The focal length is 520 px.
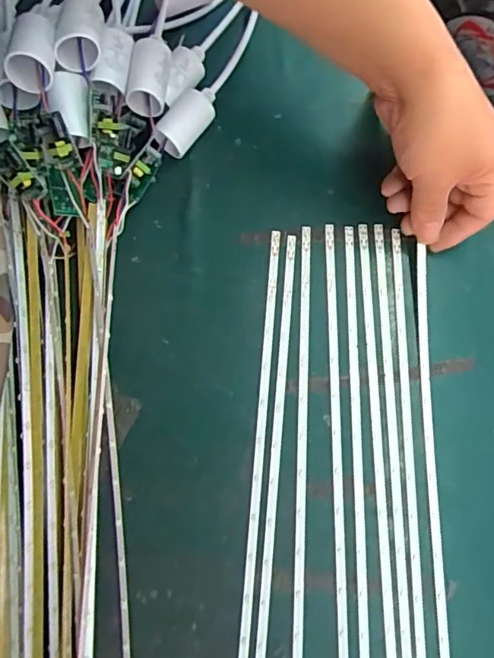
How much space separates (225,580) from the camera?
13.46 inches

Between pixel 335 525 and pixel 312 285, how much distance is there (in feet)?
0.55

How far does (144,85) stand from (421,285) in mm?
236

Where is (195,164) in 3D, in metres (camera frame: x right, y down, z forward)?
(-0.039, -0.126, 0.397)

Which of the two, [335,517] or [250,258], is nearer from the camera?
[335,517]

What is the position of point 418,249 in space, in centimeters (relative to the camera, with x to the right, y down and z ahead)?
(12.4, -5.8, 37.6)

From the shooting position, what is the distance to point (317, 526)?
34.5 cm

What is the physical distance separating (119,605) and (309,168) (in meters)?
0.33

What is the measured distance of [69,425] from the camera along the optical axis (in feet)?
1.11

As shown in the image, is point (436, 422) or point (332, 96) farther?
point (332, 96)

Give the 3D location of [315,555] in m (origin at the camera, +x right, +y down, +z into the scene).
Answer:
(0.045, 0.149, 0.341)

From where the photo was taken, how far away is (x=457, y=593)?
0.34 meters

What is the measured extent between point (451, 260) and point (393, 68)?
0.470ft

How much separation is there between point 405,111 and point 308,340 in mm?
160

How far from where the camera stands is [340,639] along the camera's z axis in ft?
1.09

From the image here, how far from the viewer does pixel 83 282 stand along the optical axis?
361 mm

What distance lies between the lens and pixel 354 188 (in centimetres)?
39.1

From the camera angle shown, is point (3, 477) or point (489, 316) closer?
point (3, 477)

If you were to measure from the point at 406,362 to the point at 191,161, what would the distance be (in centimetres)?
22.0

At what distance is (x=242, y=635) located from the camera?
1.097ft

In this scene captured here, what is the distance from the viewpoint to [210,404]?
36.4 cm
